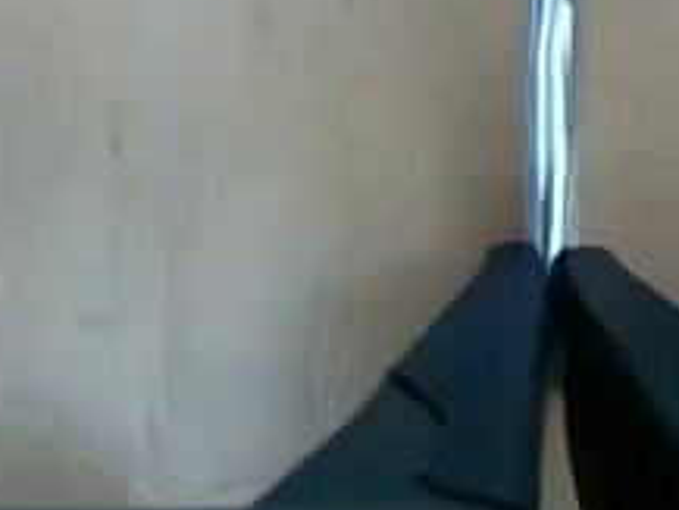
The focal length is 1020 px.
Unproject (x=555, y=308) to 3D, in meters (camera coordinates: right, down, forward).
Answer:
(0.021, 0.005, 0.097)

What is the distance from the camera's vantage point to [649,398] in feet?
0.238

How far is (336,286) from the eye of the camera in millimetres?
118

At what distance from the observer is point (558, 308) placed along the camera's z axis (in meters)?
0.097

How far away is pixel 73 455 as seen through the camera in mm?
119

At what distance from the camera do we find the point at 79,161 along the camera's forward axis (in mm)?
122

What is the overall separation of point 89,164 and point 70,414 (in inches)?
1.10

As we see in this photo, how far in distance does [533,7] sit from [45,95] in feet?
0.189

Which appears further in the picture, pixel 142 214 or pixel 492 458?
pixel 142 214

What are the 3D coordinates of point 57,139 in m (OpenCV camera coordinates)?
(-0.032, -0.014, 0.122)

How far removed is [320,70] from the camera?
12.1cm

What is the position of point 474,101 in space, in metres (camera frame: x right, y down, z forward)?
(0.016, -0.018, 0.119)

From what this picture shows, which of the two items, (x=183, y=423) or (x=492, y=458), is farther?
(x=183, y=423)

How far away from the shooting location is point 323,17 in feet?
0.397

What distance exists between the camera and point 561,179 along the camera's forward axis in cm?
11.3

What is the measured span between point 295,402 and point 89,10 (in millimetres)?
52

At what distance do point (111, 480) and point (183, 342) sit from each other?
16 millimetres

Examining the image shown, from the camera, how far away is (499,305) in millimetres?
90

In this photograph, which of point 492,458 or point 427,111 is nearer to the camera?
point 492,458

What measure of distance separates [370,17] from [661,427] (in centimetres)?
6.7

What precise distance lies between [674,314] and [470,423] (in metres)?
0.027
